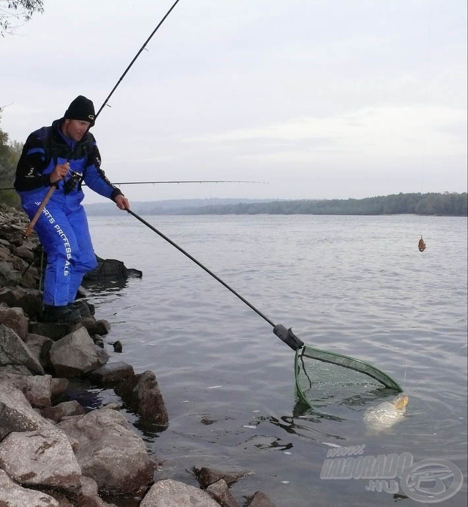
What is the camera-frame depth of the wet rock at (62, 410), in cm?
427.7
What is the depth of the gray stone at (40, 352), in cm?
571.9
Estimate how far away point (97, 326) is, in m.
7.465
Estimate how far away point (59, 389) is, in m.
5.004
